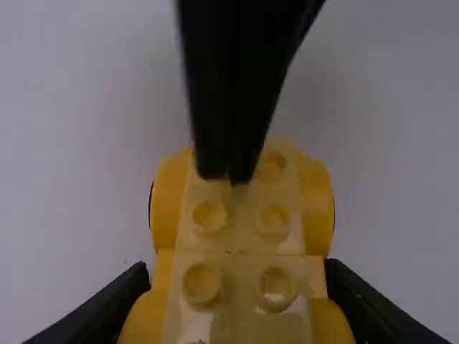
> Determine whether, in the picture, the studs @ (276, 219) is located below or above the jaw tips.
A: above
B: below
A
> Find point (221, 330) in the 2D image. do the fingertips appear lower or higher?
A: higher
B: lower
A
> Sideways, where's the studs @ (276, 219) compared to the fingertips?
0.9 cm to the right
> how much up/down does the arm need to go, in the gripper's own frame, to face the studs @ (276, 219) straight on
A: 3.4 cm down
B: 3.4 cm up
B
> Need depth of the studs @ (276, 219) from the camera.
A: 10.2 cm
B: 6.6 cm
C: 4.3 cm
B
